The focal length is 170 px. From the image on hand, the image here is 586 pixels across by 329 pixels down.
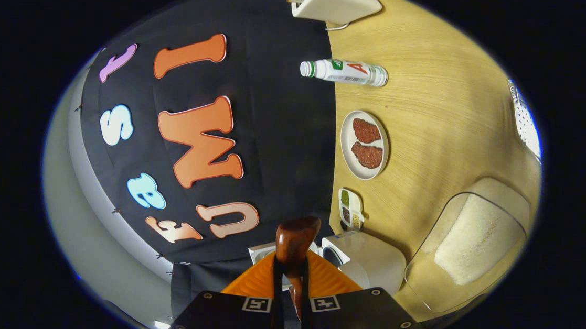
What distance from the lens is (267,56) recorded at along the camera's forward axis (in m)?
0.50

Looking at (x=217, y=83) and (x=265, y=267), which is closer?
(x=265, y=267)

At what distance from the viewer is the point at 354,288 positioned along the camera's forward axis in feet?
0.22

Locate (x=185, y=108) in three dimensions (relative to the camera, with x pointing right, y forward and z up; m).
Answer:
(-0.407, 0.522, 0.254)

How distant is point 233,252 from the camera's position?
967 mm

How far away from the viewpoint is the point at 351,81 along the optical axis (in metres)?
0.30

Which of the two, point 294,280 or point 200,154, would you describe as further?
point 200,154

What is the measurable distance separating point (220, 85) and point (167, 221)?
2.849ft

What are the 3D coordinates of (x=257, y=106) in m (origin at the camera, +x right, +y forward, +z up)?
(-0.132, 0.593, 0.249)

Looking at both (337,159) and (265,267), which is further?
(337,159)

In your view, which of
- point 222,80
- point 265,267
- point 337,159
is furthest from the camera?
point 337,159

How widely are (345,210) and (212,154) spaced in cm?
61.8

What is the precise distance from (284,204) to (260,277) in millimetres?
784

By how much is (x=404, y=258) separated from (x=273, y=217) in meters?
0.70

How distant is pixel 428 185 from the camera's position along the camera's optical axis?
26.5 centimetres

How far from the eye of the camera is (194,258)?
92.8cm

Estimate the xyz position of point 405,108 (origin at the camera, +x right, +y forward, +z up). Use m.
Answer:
(0.242, 0.285, 0.143)

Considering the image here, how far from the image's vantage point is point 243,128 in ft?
2.03

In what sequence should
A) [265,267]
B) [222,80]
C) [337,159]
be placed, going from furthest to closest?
1. [337,159]
2. [222,80]
3. [265,267]

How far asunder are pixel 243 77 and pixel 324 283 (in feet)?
2.18

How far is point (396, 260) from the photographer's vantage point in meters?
0.29

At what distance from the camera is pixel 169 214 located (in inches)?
27.75

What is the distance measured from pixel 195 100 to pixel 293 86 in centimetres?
37.6
